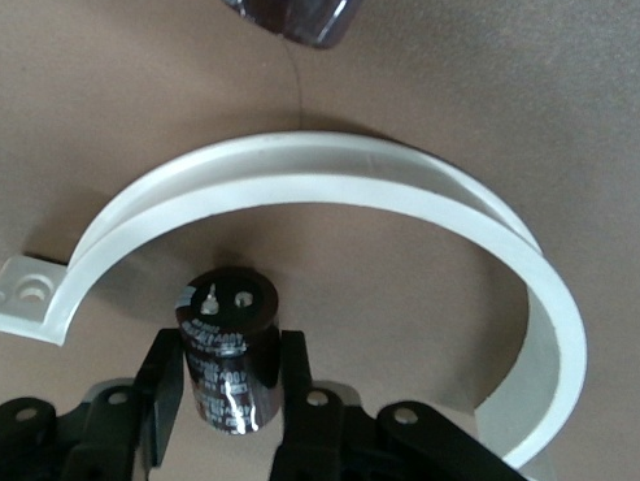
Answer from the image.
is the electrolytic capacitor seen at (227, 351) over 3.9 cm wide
no
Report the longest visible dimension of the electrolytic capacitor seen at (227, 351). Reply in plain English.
I'd say 5.1 cm.
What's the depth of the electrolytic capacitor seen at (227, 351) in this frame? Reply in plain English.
It's roughly 13.5 cm from the lens.
